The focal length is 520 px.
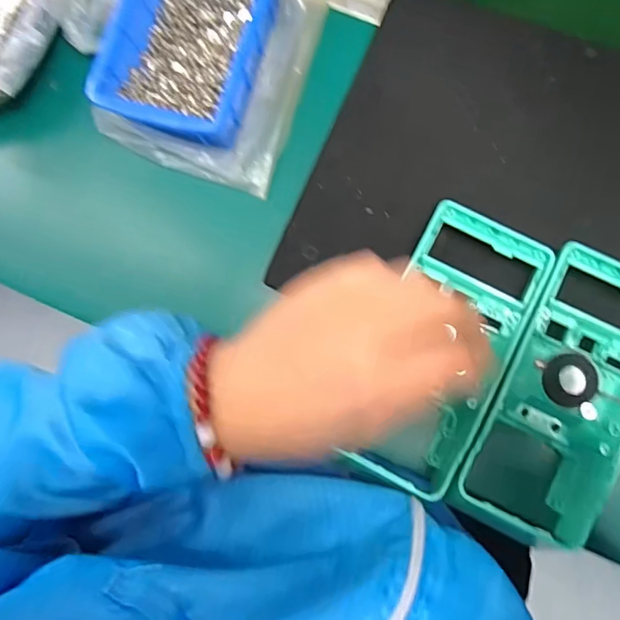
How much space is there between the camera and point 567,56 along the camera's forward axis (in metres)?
0.343

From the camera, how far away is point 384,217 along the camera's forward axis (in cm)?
35.0

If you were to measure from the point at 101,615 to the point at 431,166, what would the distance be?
0.303m

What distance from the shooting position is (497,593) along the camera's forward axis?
300 millimetres

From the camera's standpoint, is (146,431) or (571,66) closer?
(146,431)

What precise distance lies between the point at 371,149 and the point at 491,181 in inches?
3.38

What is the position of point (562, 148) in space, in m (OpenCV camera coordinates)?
(0.177, -0.113, 0.344)

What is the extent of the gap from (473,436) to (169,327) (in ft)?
0.614

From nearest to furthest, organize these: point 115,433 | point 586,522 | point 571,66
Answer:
1. point 115,433
2. point 586,522
3. point 571,66

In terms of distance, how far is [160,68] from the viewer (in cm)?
38.5

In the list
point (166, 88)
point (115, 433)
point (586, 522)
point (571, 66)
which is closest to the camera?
point (115, 433)

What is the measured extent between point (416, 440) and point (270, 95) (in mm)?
276

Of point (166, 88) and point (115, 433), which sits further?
point (166, 88)

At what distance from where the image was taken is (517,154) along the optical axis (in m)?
0.346

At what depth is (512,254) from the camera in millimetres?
319

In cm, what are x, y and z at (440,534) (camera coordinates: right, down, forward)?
(7.5, 12.4, 30.1)

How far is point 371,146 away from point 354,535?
0.809ft

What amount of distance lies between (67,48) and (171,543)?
1.199ft

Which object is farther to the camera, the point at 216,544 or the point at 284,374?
the point at 216,544

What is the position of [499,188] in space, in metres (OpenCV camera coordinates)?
(0.131, -0.085, 0.346)

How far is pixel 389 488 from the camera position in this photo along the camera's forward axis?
32.3 cm

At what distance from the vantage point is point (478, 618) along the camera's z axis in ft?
0.945

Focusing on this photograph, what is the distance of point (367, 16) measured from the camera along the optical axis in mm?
399
